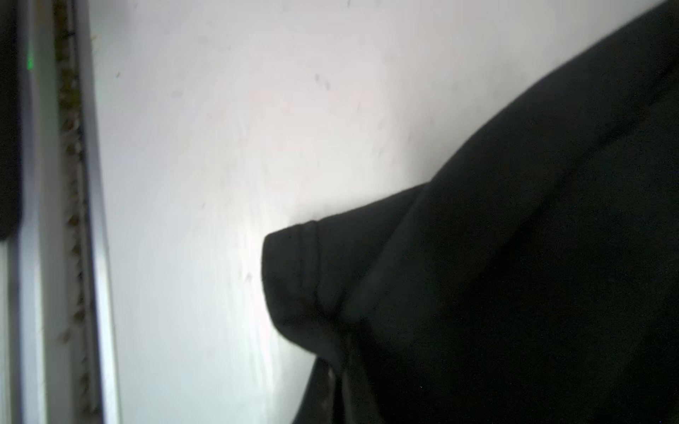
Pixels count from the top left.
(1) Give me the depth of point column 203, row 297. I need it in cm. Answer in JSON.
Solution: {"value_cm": 10.7}
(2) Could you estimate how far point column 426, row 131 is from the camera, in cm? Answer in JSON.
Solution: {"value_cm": 11.3}
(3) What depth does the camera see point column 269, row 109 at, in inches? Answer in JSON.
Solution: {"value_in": 4.7}
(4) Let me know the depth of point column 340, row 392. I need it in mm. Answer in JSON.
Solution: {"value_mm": 72}
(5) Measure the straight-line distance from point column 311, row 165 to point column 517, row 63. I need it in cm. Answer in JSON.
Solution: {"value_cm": 11.1}
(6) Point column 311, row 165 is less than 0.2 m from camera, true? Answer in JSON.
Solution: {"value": true}
